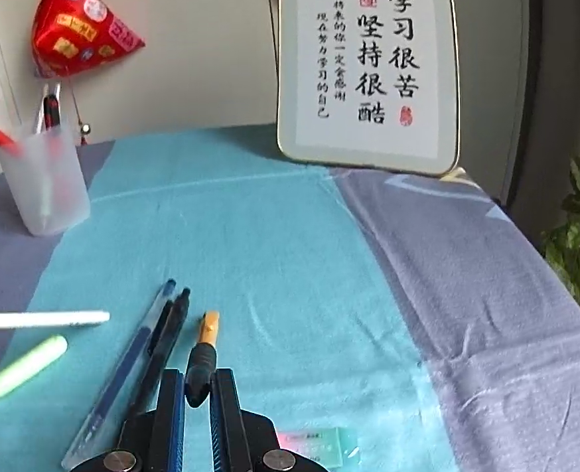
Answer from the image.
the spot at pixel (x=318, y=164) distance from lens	17 in
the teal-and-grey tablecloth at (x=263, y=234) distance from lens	12 in
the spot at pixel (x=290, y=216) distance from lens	13 in
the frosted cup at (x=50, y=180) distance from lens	12 in
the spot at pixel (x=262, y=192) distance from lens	15 in
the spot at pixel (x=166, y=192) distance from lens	15 in
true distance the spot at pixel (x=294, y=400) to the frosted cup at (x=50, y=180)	11 in
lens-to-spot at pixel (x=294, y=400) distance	7 in
